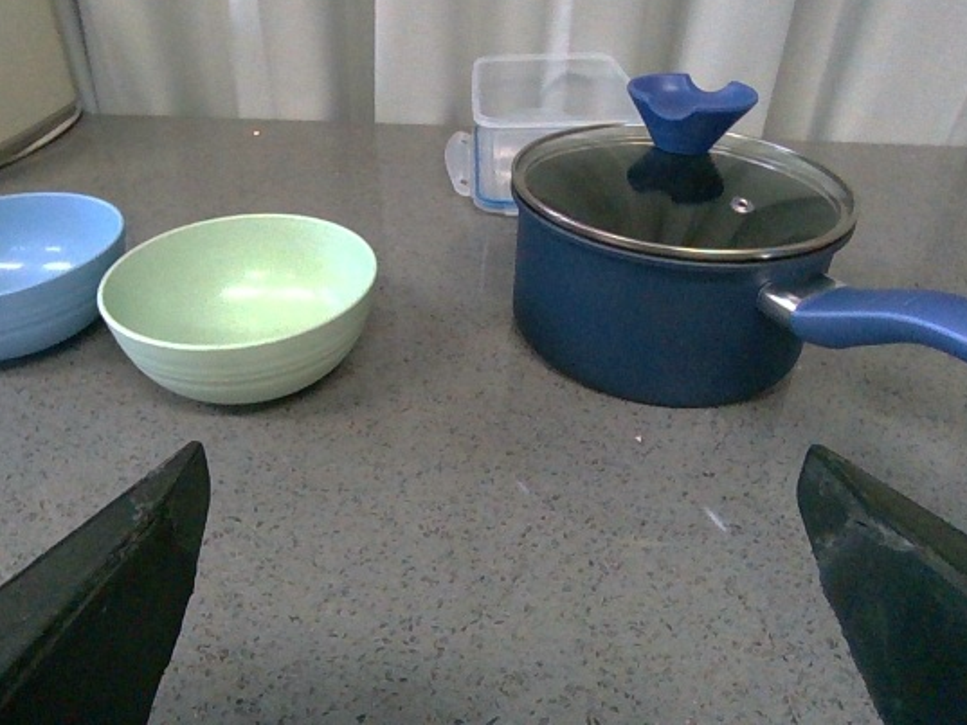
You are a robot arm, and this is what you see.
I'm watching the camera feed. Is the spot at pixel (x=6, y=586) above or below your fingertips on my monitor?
below

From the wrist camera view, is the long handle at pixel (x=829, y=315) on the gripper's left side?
nope

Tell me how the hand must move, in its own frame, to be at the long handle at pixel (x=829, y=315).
5.9 in to the right, 3.0 in down, 6.5 in forward

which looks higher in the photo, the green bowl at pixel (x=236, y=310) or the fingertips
the green bowl at pixel (x=236, y=310)

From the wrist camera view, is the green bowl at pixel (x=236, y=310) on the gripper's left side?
yep

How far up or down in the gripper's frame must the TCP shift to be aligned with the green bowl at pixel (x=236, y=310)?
5.4 in down

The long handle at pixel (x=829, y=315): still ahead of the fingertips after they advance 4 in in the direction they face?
yep

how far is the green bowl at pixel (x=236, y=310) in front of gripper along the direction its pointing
roughly 10.8 in

